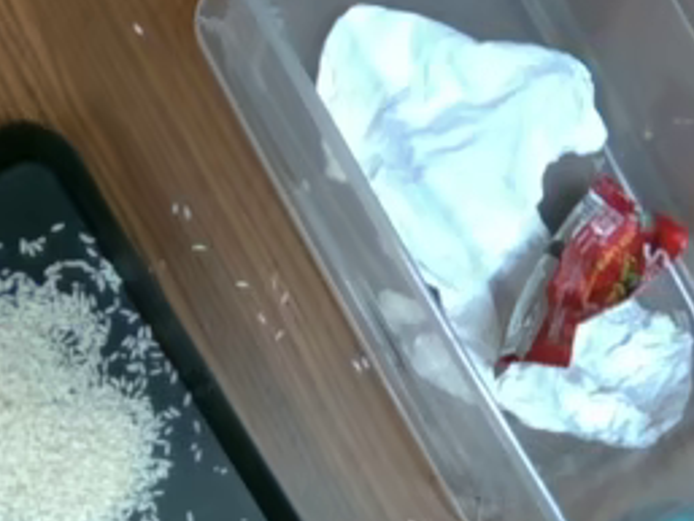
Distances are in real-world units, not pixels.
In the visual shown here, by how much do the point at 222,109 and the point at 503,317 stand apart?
0.583 ft

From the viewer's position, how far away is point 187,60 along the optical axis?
0.449 m

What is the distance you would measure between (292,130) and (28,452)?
0.662 feet

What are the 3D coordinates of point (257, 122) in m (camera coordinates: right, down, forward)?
(-0.047, -0.069, 0.452)

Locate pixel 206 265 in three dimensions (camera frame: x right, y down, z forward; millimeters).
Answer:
(-72, 3, 440)

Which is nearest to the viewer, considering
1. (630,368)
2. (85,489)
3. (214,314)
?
(85,489)

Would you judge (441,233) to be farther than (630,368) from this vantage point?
No

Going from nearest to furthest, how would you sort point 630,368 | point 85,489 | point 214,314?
point 85,489 → point 214,314 → point 630,368

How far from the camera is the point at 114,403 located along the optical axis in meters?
0.415

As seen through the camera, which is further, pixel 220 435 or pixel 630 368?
pixel 630 368

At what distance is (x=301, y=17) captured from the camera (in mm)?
462

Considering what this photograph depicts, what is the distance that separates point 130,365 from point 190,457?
5.4 cm

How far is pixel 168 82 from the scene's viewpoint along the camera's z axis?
1.457 ft

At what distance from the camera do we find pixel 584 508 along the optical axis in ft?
1.558

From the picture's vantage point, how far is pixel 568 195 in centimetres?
49.3

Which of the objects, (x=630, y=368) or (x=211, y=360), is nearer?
(x=211, y=360)

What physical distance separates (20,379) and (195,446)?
92 mm

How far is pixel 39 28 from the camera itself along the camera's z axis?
0.427 meters

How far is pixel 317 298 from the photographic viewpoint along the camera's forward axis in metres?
0.457

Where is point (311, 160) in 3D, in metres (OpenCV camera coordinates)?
(-0.019, -0.048, 0.433)

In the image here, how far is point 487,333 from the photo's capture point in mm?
456

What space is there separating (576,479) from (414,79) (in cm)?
22.8

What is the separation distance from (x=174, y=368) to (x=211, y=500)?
69 mm
